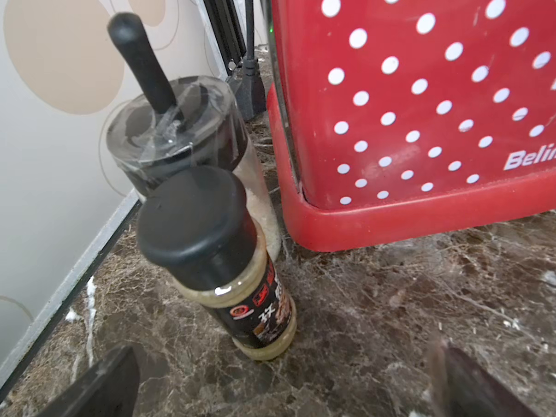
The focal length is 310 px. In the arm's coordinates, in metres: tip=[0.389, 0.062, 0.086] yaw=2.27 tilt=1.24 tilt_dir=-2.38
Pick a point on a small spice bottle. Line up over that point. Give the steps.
Small spice bottle: pixel (200, 236)
Spot straight below the gripper: (312, 416)
Offset right in the picture ≈ -0.024 m
Offset up in the picture ≈ 0.029 m
Picture right, in the arm's axes = (cos(yaw), sin(yaw)) = (cos(2.27), sin(2.27)) = (-0.644, 0.765)
Picture up, in the arm's axes = (-sin(yaw), cos(yaw)) = (-0.765, -0.644)
Move = offset right * picture right + offset up * picture up = -0.024 * (-0.644, 0.765) + 0.029 * (-0.765, -0.644) = (-0.007, -0.037) m
Goal = tip + move = (0.389, 0.062) + (-0.007, -0.037) = (0.382, 0.025) m
Distance to move = sqrt((-0.007)^2 + (-0.037)^2) = 0.038 m
Lined up before moving (within 0.02 m)? 0.038 >= 0.02, so no
